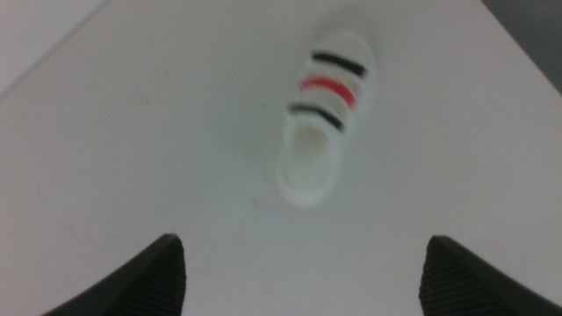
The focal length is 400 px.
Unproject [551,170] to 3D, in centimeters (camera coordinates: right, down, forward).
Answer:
(18.5, 0.7, 26.6)

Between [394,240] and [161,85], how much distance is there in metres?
0.227

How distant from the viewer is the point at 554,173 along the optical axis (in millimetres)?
265

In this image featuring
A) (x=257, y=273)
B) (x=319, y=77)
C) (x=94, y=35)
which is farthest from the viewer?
(x=94, y=35)

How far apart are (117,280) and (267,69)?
252 mm

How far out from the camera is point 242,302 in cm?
31.3

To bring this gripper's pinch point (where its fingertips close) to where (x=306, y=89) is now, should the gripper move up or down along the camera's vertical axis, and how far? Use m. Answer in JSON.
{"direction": "up", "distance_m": 0.080}

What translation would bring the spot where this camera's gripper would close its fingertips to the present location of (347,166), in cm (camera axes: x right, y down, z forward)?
(4.7, -2.7, 18.1)

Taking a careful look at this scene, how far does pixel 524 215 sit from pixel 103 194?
1.079 feet

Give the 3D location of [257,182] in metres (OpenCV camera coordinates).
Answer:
(-0.014, 0.018, 0.316)

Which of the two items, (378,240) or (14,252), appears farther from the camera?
(14,252)

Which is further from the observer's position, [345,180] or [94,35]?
[94,35]

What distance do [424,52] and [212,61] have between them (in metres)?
0.165

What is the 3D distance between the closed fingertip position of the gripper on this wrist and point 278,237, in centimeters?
19.3

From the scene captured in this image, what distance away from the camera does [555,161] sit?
0.265m

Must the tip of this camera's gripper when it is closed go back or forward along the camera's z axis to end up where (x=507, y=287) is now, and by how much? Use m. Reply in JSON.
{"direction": "back", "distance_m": 0.033}

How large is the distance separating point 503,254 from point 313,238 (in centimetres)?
13.0

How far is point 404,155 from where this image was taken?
0.290 metres

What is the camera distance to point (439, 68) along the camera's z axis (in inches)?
11.31

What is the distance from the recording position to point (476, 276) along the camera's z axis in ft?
0.295

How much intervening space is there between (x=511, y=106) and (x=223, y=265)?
0.241 m

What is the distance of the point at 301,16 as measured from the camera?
1.030ft

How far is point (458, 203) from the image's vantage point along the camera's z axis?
0.280 m

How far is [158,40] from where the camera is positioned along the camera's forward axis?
0.343m

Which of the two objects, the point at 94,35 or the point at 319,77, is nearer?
the point at 319,77

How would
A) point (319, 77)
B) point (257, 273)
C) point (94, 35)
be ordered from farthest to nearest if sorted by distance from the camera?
point (94, 35) > point (257, 273) > point (319, 77)

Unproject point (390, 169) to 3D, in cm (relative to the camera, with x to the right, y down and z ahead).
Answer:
(8.5, 0.7, 29.2)
